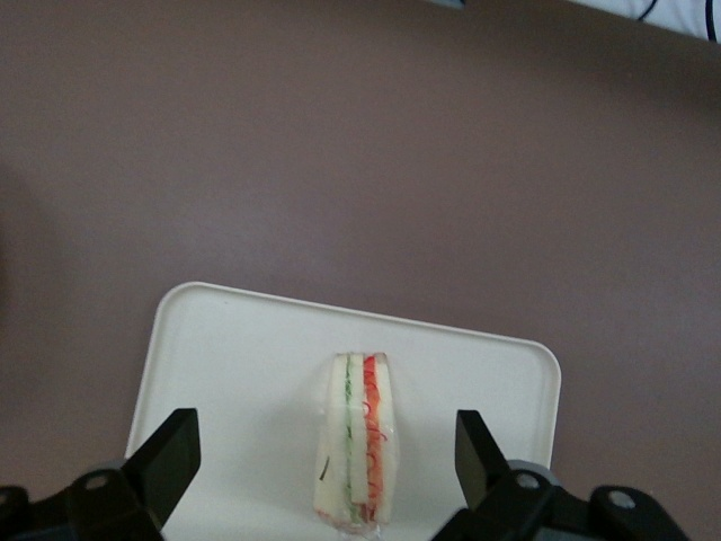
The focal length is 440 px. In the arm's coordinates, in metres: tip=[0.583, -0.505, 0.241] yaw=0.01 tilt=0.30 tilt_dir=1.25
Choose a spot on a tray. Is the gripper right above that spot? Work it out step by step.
Tray: at (227, 349)
Spot straight below the gripper: (323, 363)
Error right in the image: about -0.088 m
Error up in the image: about 0.014 m
Image right, in the arm's axes = (cos(yaw), sin(yaw)) = (cos(0.01), sin(0.01)) = (1.000, 0.010)
Image up, in the arm's axes = (-sin(yaw), cos(yaw)) = (-0.010, 1.000)
Move = error right * image right + error up * image up = -0.088 * (1.000, 0.010) + 0.014 * (-0.010, 1.000) = (-0.088, 0.013) m
Goal = tip + move = (0.583, -0.505) + (-0.088, 0.013) = (0.495, -0.492) m
Length of the move = sqrt((-0.088)^2 + 0.013^2) = 0.089 m
Lined up (within 0.02 m)? 0.089 >= 0.02, so no
